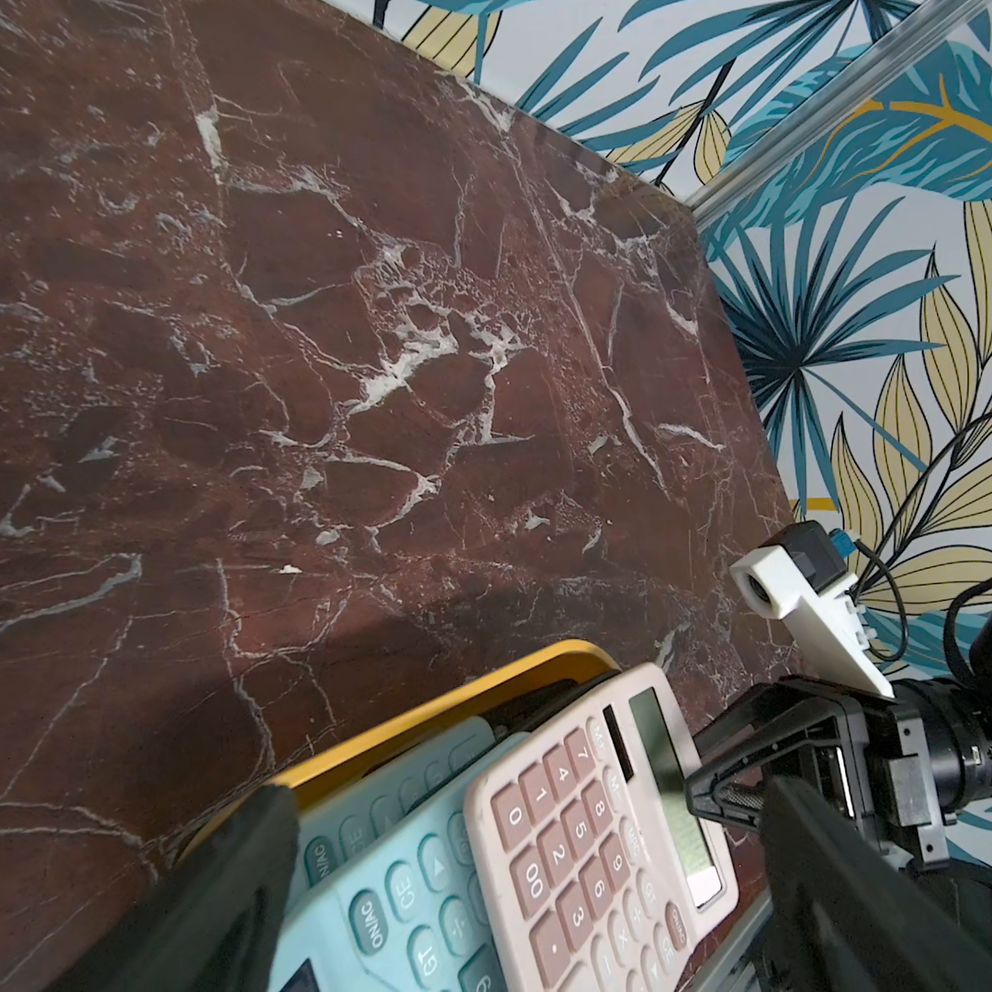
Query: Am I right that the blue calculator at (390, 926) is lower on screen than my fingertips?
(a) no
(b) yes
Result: b
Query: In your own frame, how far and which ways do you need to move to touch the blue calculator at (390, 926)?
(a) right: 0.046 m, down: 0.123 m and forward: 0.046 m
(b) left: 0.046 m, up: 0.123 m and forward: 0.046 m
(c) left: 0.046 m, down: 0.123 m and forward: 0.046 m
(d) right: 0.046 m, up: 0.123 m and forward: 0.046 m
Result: c
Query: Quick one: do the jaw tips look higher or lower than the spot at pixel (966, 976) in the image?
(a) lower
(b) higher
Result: b
